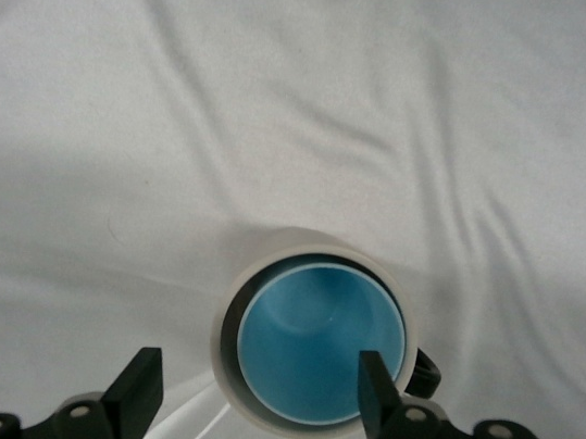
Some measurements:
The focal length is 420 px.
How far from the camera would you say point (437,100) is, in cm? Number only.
26.8
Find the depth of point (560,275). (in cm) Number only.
28.4
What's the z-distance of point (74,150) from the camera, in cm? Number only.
25.6
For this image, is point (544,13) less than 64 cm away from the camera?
yes
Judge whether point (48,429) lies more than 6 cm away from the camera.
yes
